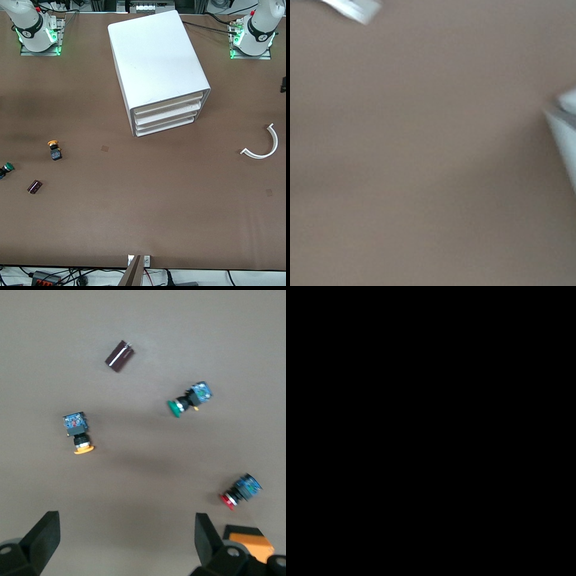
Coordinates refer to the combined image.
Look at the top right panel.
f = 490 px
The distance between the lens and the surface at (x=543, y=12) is 0.517 metres.
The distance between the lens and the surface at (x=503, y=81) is 0.535 metres.
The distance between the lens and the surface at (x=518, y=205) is 0.593 metres.
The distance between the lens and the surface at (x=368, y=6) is 0.482 metres.
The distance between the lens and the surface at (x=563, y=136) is 0.545 metres.
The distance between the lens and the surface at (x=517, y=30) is 0.519 metres.
